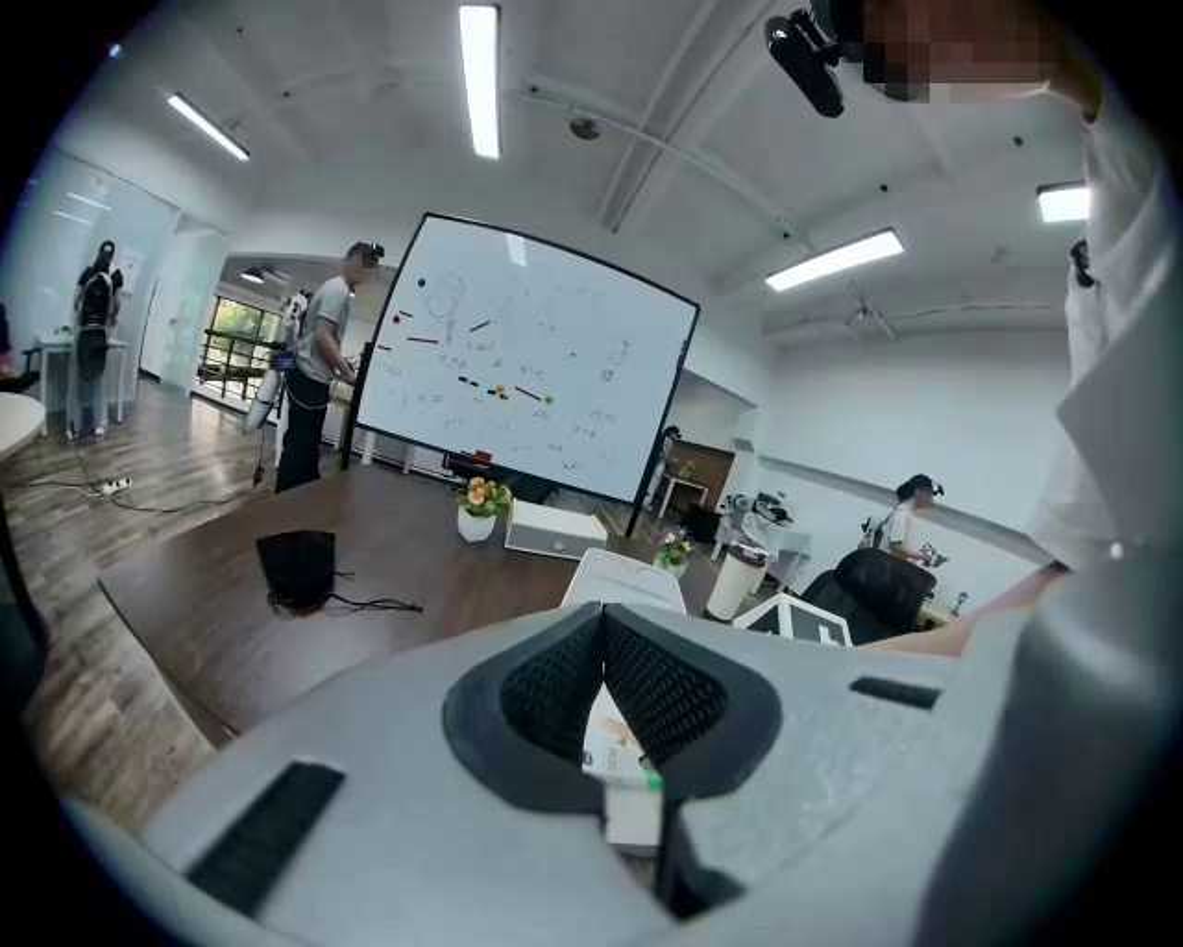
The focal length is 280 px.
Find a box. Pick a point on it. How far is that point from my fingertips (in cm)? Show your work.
Where the fingertips would meet: pixel (613, 597), depth ≈ 11.0 cm
Box: pixel (544, 531), depth ≈ 63.5 cm
Forward = object depth - fingertip depth = 63.5 - 11.0 = 52.5 cm
Right of the fingertips ≈ -12.4 cm
Down from the fingertips ≈ 9.4 cm
Total distance = sqrt(forward^2 + right^2 + down^2) = sqrt(52.5^2 + (-12.4)^2 + 9.4^2) = 54.8 cm
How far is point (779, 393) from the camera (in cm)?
343.2
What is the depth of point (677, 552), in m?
0.652
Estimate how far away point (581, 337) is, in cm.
97.0
